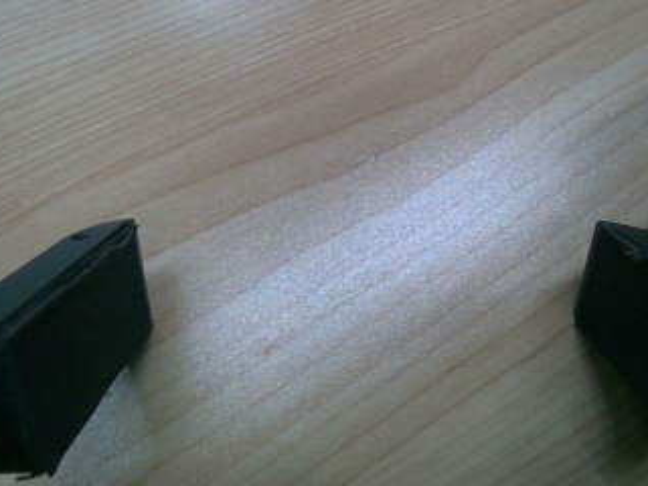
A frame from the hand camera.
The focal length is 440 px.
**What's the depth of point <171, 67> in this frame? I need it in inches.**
Estimated at 5 in.

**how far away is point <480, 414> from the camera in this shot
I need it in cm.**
I'd say 9 cm.

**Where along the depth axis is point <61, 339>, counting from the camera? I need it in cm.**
6 cm, roughly.

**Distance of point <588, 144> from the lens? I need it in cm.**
I'd estimate 11 cm.

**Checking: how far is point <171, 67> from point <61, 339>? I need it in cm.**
9 cm

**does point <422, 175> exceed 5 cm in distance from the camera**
Yes

